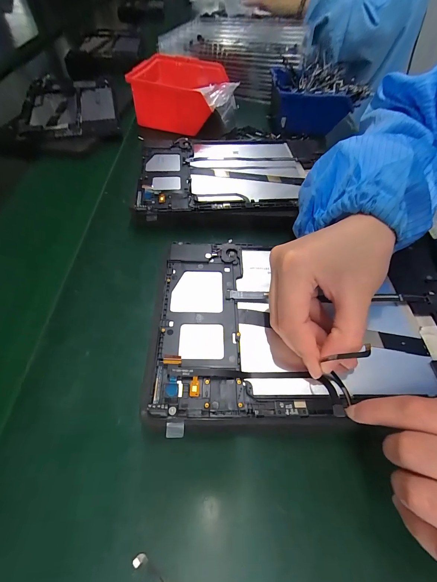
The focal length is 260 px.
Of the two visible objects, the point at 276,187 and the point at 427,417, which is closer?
the point at 427,417

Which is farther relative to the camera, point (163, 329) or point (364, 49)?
point (364, 49)

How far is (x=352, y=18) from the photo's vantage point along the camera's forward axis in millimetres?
559

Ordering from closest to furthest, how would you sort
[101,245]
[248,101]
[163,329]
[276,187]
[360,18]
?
[163,329] → [101,245] → [276,187] → [248,101] → [360,18]

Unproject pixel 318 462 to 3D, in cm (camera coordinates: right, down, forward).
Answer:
(6.6, 11.3, 17.3)

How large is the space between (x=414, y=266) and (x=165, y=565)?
0.288 m

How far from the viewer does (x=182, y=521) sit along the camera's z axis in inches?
6.12

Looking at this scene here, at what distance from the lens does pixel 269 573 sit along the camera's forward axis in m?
0.144

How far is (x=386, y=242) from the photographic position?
0.569 ft

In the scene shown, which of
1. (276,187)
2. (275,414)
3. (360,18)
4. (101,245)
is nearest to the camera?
(275,414)

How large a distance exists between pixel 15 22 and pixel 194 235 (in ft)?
5.237

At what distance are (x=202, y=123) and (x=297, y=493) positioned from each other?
1.493ft

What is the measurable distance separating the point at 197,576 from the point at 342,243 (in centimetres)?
20.7

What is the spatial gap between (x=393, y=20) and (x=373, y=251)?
2.578ft

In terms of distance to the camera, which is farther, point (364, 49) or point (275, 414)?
point (364, 49)

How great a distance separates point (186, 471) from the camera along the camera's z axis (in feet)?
0.549

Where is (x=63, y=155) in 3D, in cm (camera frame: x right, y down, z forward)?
(-21.9, -19.1, 37.2)

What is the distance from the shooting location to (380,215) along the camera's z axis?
17.9 cm

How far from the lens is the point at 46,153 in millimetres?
374

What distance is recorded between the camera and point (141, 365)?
0.208 m

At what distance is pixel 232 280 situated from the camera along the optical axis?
0.230 m

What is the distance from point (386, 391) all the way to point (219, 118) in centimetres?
40.9

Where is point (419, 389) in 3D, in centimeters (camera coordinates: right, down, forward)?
(14.9, 7.3, 19.5)
